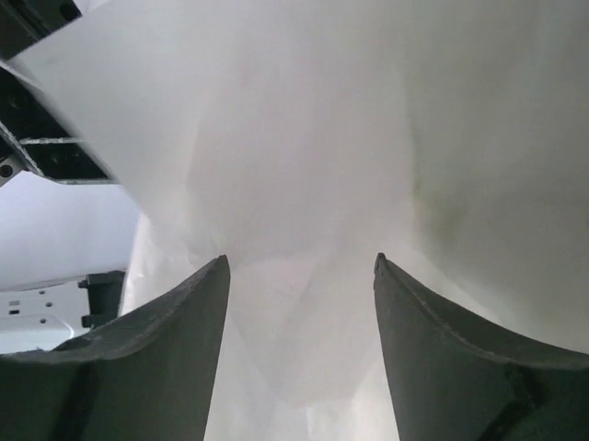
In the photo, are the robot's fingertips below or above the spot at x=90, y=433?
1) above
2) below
1
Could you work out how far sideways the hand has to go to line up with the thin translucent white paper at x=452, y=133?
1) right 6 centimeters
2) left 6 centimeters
1
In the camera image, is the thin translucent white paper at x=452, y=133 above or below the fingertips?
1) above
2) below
1
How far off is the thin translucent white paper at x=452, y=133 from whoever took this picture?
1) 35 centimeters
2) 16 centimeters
2
